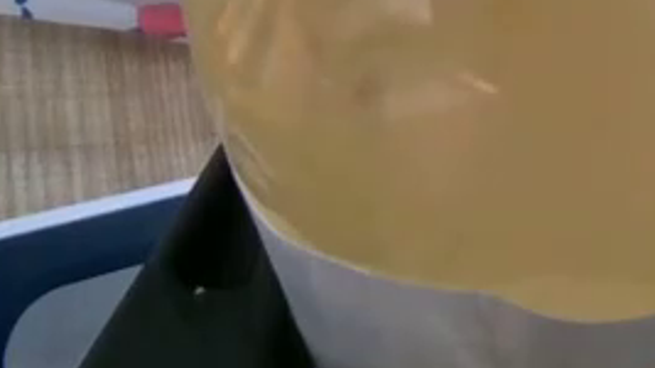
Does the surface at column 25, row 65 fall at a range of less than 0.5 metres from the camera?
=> Yep
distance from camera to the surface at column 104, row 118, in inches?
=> 9 inches
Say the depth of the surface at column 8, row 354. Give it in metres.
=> 0.15 metres
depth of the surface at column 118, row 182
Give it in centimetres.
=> 23 centimetres
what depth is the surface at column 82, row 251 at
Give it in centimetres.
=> 16 centimetres
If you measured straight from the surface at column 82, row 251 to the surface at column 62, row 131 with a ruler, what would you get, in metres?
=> 0.07 metres
